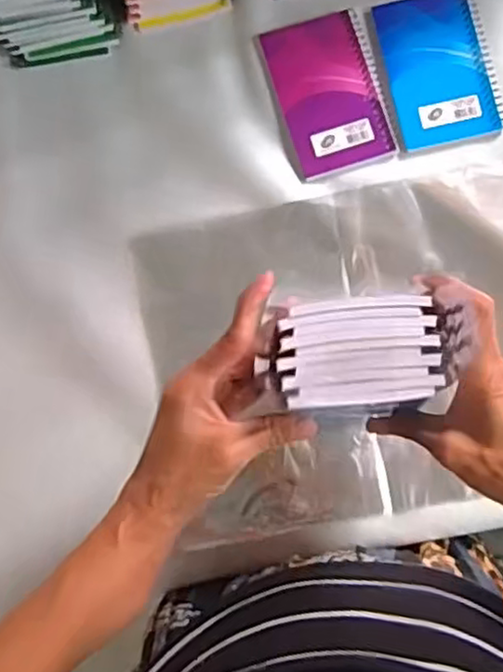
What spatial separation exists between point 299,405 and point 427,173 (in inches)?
10.36

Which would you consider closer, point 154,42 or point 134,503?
point 134,503

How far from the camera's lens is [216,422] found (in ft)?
1.269

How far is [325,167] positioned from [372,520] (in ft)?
0.933

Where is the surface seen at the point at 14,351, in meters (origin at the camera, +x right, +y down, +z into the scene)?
(-0.190, 0.011, 0.548)

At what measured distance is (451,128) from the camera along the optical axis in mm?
536

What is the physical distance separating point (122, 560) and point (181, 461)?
0.063 meters

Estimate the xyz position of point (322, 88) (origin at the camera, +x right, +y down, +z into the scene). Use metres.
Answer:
(0.060, -0.210, 0.546)

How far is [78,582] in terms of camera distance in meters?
0.378

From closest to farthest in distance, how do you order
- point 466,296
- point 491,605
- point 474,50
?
1. point 466,296
2. point 491,605
3. point 474,50

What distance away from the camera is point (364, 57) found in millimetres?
543

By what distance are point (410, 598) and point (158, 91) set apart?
0.434 metres

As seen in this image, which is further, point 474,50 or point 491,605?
point 474,50

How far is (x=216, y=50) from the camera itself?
1.837 feet

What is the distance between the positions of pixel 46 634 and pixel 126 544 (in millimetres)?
58

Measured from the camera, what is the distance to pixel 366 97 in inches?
21.32

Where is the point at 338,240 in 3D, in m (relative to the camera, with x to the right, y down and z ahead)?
(0.072, -0.078, 0.533)

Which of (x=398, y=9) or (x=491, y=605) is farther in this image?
(x=398, y=9)

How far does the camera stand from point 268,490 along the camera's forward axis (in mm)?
543

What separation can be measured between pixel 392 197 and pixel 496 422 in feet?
0.745

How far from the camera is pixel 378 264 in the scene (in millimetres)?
531

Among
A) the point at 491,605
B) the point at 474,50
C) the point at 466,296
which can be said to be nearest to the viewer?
the point at 466,296

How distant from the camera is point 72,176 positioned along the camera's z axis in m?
0.556
